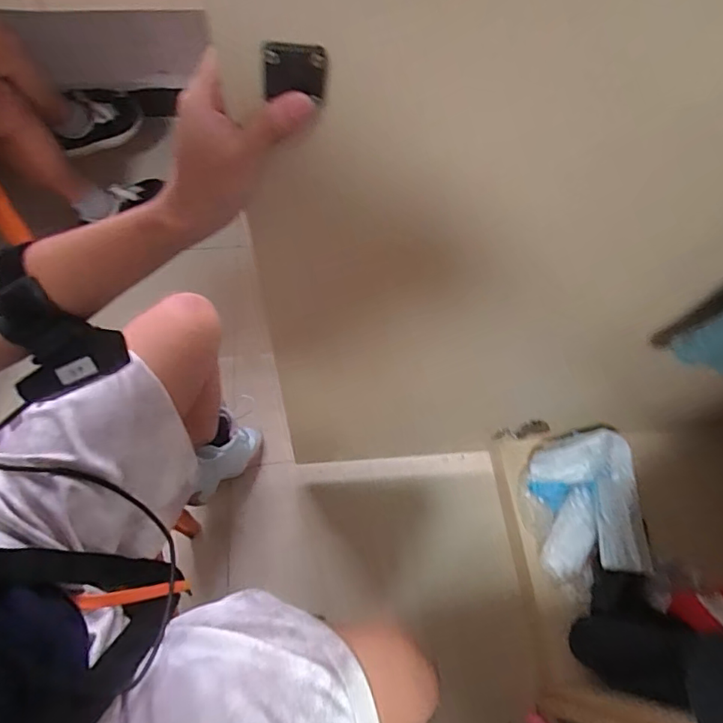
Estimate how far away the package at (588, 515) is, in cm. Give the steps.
Edges: (559, 437), (586, 582)
Real size ≈ 27.1 cm
Apparent size = √((586 − 559)² + (582 − 437)²) = 147 px
Focal length ≈ 490 px
Distance = focal length × real size / apparent size = 490 × 27.1 / 147 = 90.3 cm
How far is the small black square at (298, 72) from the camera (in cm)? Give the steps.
Edges: (262, 72), (328, 72)
Real size ≈ 3.7 cm
Apparent size = 328 − 262 = 66 px
Distance = focal length × real size / apparent size = 490 × 3.7 / 66 = 27.5 cm
